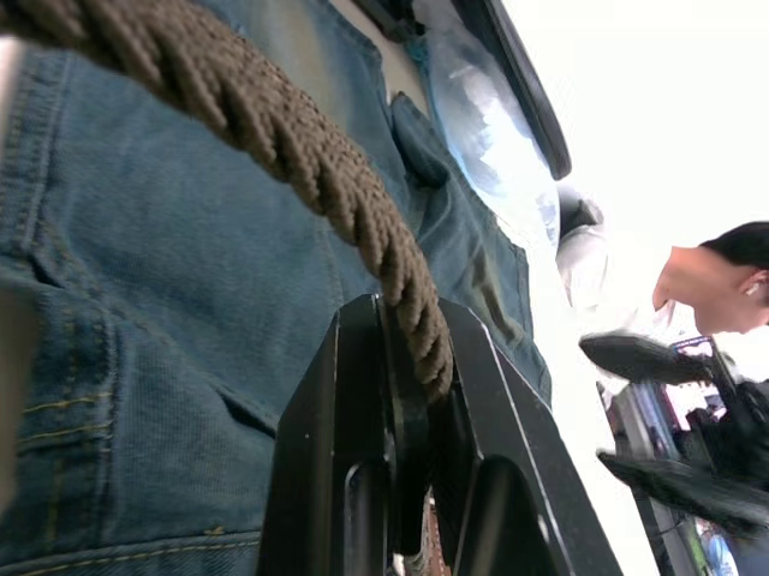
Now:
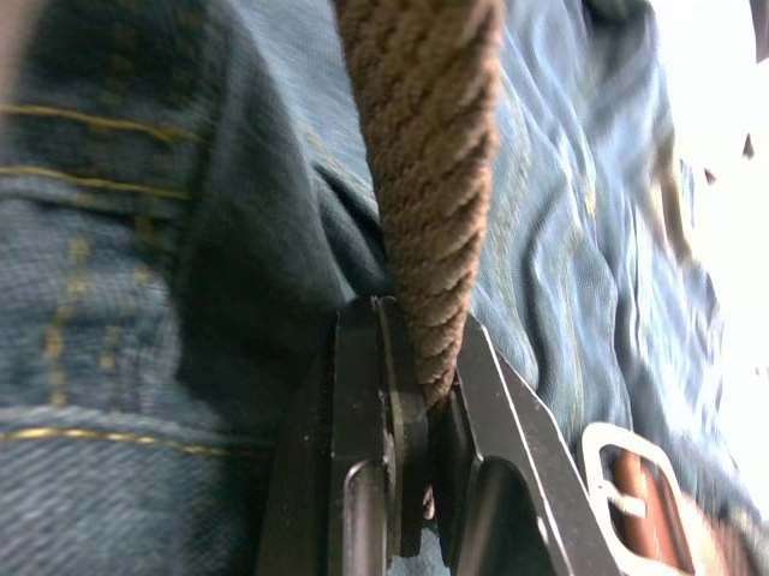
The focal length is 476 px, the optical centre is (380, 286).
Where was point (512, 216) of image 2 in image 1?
hidden
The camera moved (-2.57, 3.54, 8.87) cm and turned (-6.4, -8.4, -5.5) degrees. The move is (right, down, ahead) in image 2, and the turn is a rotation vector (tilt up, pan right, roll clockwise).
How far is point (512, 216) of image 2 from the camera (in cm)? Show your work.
Same point in image 1: hidden, so can't triangulate
Depth by eye ≈ 16.4 cm
